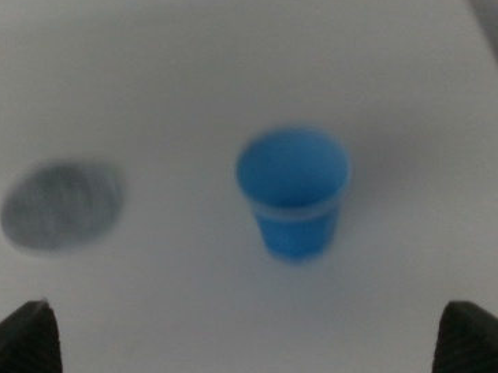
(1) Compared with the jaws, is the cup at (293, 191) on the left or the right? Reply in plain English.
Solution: Horizontally, the cup at (293, 191) is offset from the gripper to the right.
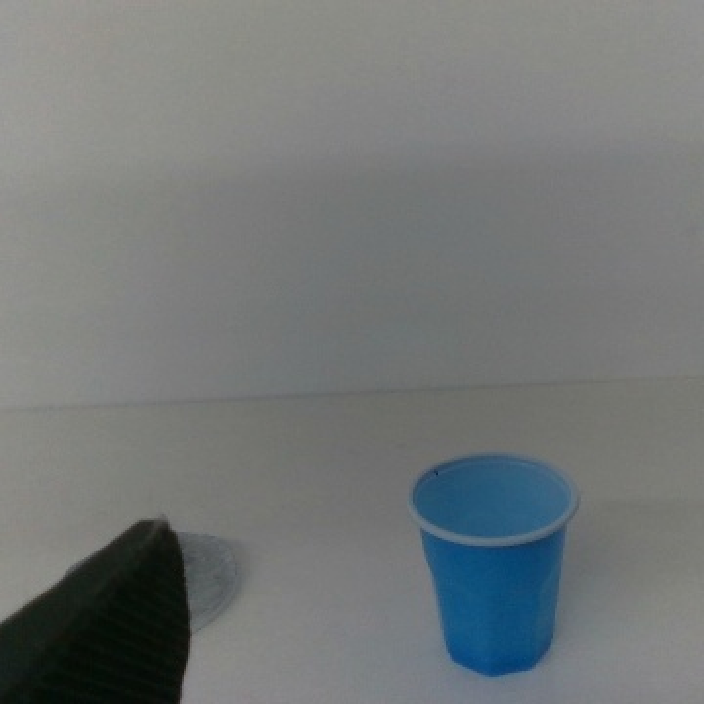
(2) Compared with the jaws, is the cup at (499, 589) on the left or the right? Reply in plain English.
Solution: Horizontally, the cup at (499, 589) is offset from the gripper to the right.
